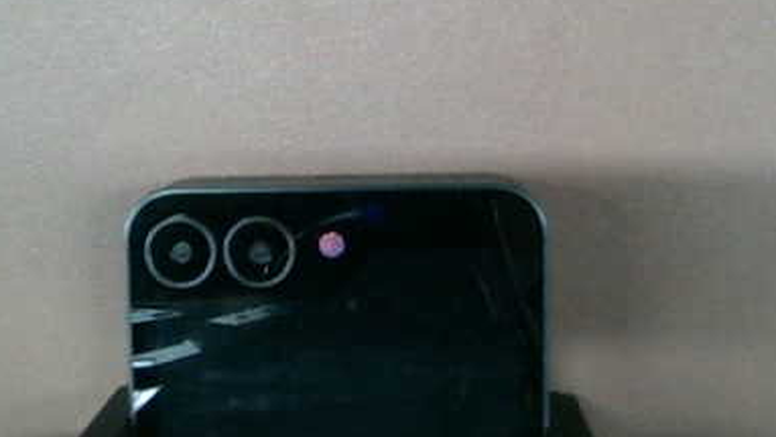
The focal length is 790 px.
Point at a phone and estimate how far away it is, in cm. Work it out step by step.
Location: (340, 383)
Endpoints: (132, 402), (547, 397)
Size in pixels = sqrt((547 - 132)^2 + (402 - 397)^2) = 415 px
True size ≈ 7.1 cm
Depth = focal length * true size / size in pixels = 790 * 7.1 / 415 = 13.5 cm
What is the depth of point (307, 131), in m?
0.147
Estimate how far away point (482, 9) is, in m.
0.145
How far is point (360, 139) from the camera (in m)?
0.147
